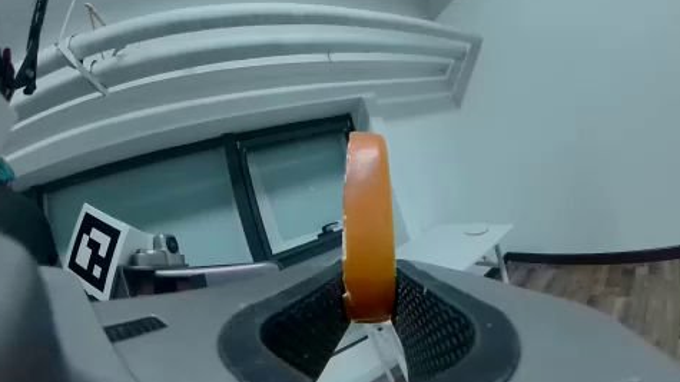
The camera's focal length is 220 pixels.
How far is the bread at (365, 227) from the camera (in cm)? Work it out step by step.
Physical size ≈ 2.3 cm
Opposite edges: (344, 227), (394, 227)
Apparent size = 394 - 344 = 50 px
Distance from the camera = focal length · physical size / apparent size = 220 · 2.3 / 50 = 10.1 cm
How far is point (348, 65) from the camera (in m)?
1.403
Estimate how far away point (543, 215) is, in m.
1.422
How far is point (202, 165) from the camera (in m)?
1.225
